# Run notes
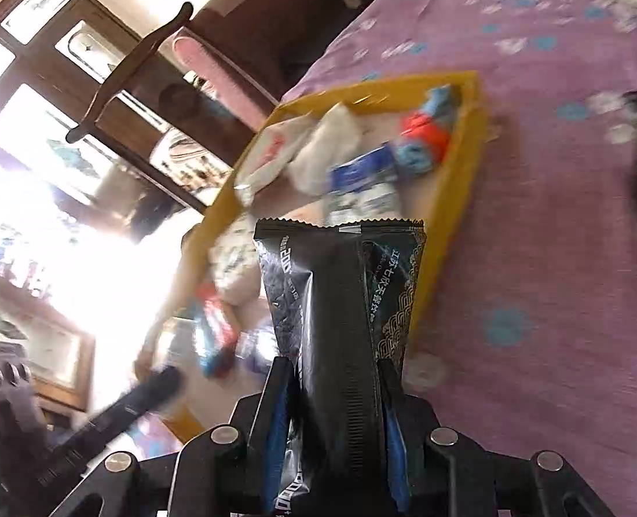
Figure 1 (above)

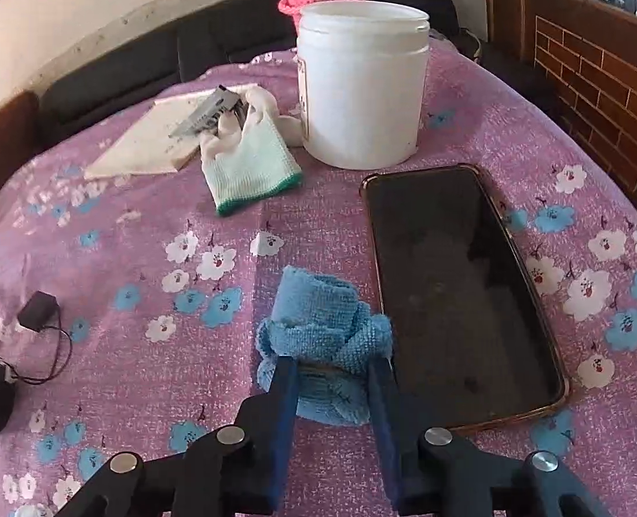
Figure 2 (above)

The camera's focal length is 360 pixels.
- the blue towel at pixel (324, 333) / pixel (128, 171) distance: 33 centimeters
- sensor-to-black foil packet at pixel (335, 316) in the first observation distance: 11 centimeters
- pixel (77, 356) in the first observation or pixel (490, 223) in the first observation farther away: pixel (77, 356) in the first observation
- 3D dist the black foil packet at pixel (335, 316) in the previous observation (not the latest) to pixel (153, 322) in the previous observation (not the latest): 26 centimeters
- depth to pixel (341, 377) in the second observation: 11 centimeters
